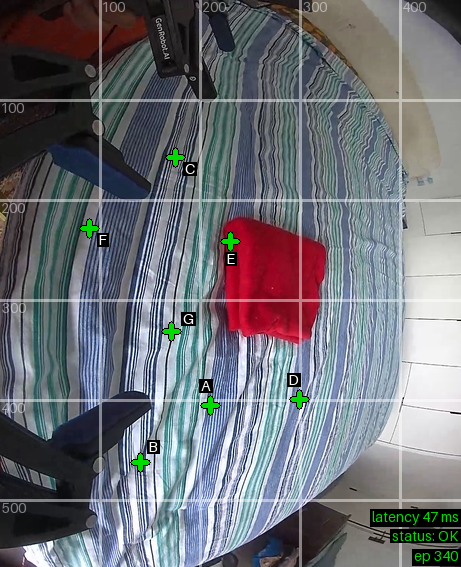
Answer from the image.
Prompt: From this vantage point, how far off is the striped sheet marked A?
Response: 34.6 centimeters

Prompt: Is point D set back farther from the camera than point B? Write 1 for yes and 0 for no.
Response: 1

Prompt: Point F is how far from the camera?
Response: 24.6 centimeters

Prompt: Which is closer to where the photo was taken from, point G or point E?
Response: Point G

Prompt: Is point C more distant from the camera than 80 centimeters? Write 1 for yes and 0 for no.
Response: 0

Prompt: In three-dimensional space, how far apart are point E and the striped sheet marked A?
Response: 26.2 centimeters

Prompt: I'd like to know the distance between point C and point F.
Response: 17.2 centimeters

